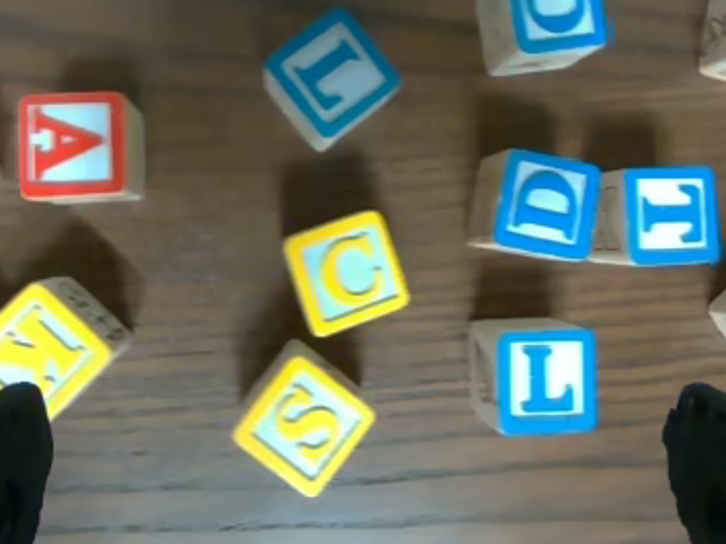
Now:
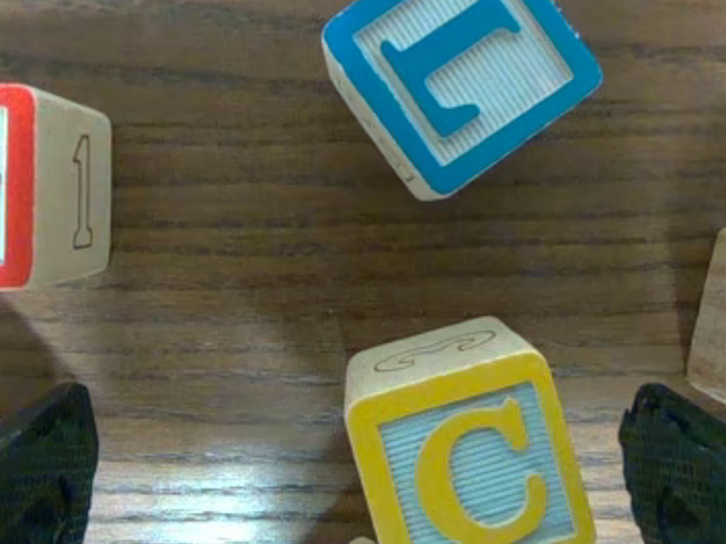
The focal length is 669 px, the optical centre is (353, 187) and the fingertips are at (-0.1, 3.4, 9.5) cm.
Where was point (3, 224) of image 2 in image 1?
[108, 161]
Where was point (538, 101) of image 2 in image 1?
[370, 93]
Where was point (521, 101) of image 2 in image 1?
[363, 93]
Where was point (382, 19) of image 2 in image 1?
[294, 55]
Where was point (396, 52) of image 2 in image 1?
[302, 70]
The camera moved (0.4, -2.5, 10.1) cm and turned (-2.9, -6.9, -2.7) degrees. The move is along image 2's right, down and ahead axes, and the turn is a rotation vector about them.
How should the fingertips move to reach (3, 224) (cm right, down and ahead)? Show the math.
In image 1: (108, 161)
Lens distortion: small
Corrected for the turn = (108, 161) rotated by (2.9, 6.9, 2.7) degrees = (197, 119)
Disparity in x = 197 - 3 = 194 px
Pixels from centre = 197 - 353 = -156 px
Depth = (focal length * move right - pixels from centre * move ahead) / disparity = (669 * 0.4 - (-156) * 10.1) / 194 = (267.6 - (-1575.6)) / 194 = 1843.2 / 194 = 9.5 cm
Right of the camera = (x - centre x) * depth / focal length = (3 - 353) * 9.5 / 669 = -5.0 cm
Down from the camera = (y - centre y) * depth / focal length = (224 - 187) * 9.5 / 669 = 0.5 cm
From the fingertips = (right, down, depth) - fingertips = (-5.0, 0.5, 9.5) - (-0.1, 3.4, 9.5) = (-4.9, -2.9, 0.0) cm
If I closed now, would that point be between the fingertips? no
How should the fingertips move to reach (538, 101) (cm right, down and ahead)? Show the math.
In image 1: (370, 93)
Lens distortion: small
Corrected for the turn = (370, 93) rotated by (2.9, 6.9, 2.7) degrees = (457, 60)
Disparity in x = 457 - 538 = -81 px
Pixels from centre = 457 - 353 = 104 px
Depth = (focal length * move right - pixels from centre * move ahead) / disparity = (669 * 0.4 - 104 * 10.1) / (-81) = (267.6 - 1050.4) / (-81) = -782.8 / (-81) = 9.7 cm
Right of the camera = (x - centre x) * depth / focal length = (538 - 353) * 9.7 / 669 = 2.7 cm
Down from the camera = (y - centre y) * depth / focal length = (101 - 187) * 9.7 / 669 = -1.2 cm
From the fingertips = (right, down, depth) - fingertips = (2.7, -1.2, 9.7) - (-0.1, 3.4, 9.5) = (2.8, -4.6, 0.2) cm
If I closed now, would that point be between the fingertips? no
